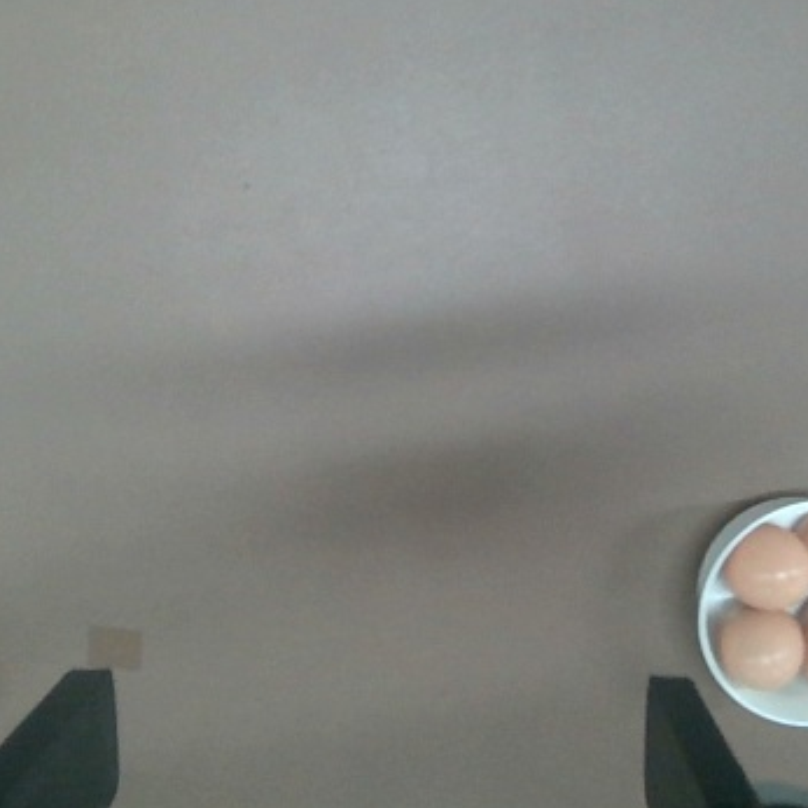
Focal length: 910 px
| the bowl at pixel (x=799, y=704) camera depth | 0.46 m. |
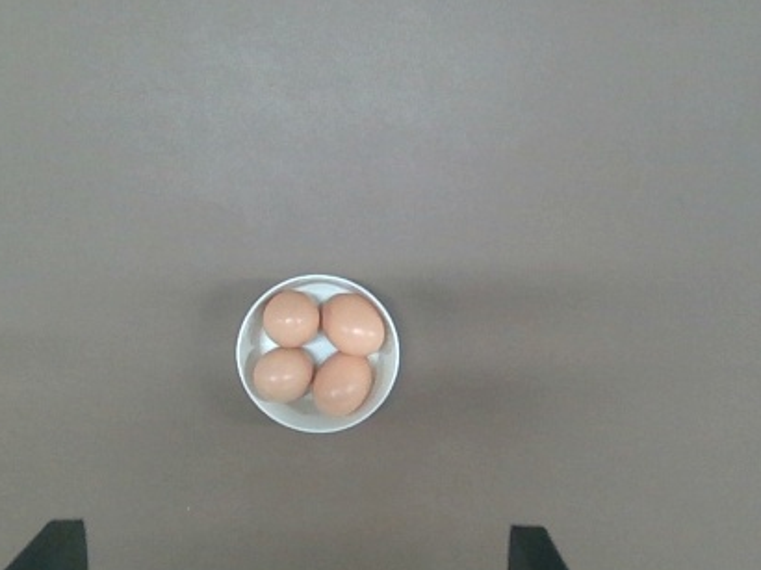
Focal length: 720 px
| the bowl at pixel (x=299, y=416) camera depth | 0.54 m. |
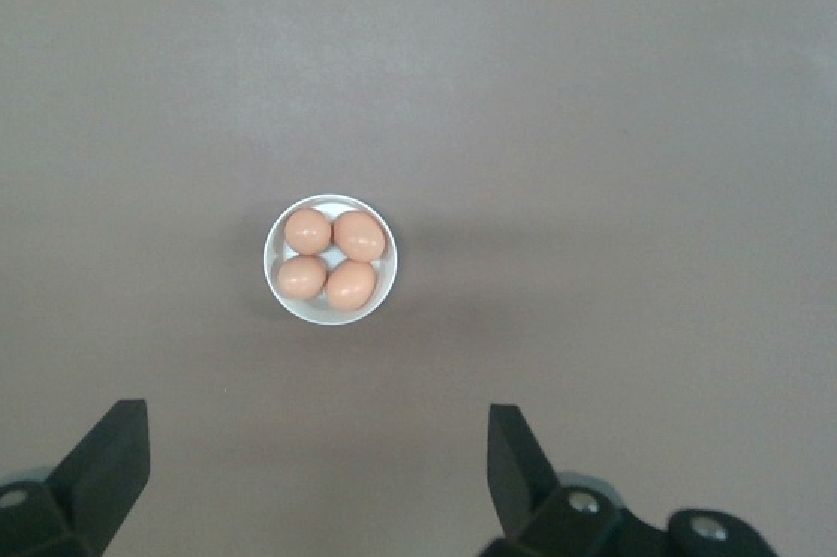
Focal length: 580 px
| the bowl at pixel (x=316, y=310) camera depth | 0.53 m. |
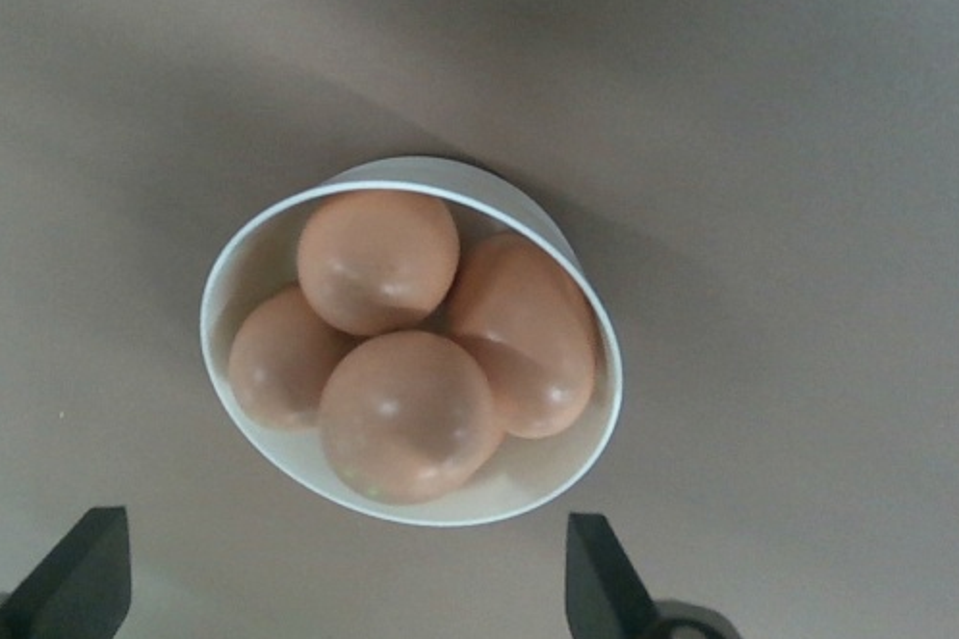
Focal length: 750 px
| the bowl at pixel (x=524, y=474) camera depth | 0.23 m. |
